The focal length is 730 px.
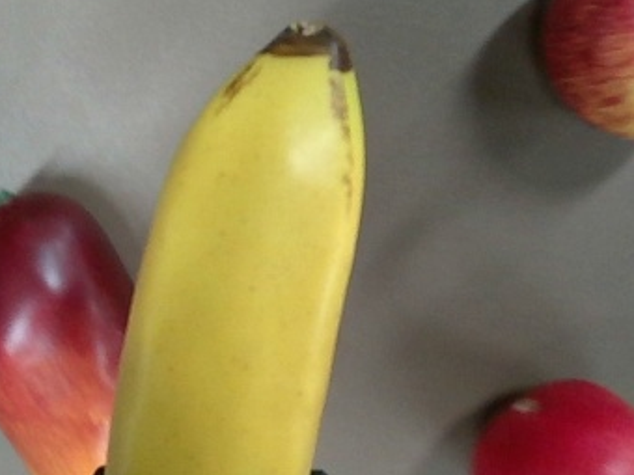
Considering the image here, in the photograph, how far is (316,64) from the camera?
0.374 feet

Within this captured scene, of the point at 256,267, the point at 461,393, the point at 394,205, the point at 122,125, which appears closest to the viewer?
the point at 256,267

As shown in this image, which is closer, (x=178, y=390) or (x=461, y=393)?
(x=178, y=390)

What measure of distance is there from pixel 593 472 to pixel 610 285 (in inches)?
3.38

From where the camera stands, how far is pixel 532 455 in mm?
264

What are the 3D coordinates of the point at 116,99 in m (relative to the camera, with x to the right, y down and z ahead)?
(-0.075, -0.052, 0.267)

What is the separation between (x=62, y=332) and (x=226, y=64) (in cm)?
11.5

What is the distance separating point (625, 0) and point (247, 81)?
160 millimetres

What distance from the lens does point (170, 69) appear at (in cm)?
26.7

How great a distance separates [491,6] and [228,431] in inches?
8.68

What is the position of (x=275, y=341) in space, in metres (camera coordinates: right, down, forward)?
(-0.007, 0.016, 0.110)

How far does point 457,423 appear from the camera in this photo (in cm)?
31.4

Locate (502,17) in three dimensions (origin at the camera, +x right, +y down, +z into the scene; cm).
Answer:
(6.9, -8.3, 28.1)

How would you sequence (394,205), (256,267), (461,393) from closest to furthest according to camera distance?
(256,267)
(394,205)
(461,393)

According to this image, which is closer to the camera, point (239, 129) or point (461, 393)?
point (239, 129)

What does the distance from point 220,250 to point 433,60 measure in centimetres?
19.4

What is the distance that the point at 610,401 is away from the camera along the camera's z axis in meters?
0.276

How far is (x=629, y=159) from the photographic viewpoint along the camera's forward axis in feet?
0.986

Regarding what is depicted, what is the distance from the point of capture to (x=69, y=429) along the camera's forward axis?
0.773 feet

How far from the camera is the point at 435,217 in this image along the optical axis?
294mm

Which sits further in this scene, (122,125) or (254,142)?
(122,125)

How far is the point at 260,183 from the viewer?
10.9 cm

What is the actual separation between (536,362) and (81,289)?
191 mm
